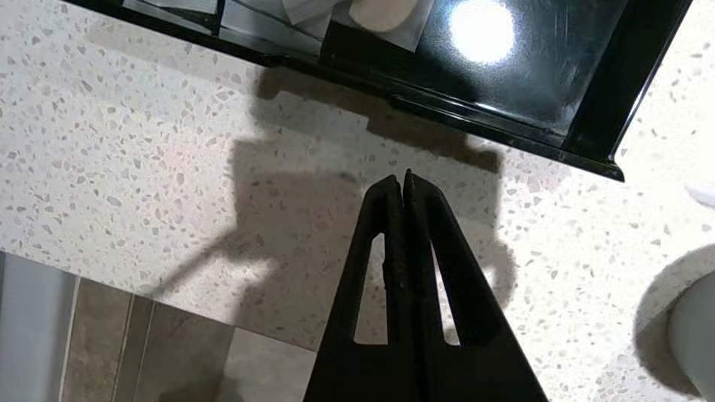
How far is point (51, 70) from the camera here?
226 mm

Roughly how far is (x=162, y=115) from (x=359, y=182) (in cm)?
9.5

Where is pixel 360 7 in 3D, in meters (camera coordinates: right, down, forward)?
(0.001, -0.076, 0.196)

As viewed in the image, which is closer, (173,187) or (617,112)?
(617,112)

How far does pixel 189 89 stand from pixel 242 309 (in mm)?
108

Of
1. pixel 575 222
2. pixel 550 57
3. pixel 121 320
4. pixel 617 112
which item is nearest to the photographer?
pixel 617 112

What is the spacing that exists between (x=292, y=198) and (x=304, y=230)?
0.054 feet

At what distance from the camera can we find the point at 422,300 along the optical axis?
0.092m

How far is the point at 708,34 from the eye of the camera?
19.5cm

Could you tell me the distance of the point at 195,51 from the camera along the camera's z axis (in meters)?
0.218

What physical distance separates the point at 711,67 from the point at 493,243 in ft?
0.370

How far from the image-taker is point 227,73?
21.9 centimetres

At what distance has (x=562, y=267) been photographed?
225 mm

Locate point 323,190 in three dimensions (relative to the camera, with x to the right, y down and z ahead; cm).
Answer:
(-1.6, -0.4, 22.7)

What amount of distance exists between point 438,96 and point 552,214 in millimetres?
75

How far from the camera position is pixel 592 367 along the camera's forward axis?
0.235 metres

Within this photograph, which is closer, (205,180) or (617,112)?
(617,112)

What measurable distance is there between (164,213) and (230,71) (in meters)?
0.075

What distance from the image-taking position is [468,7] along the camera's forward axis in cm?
19.4

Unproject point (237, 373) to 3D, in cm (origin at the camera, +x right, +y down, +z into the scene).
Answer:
(-31.1, 45.0, 126.6)

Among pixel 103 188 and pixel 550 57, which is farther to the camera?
pixel 103 188

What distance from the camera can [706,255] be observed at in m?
0.216

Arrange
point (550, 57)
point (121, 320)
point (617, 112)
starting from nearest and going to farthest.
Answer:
point (617, 112) → point (550, 57) → point (121, 320)
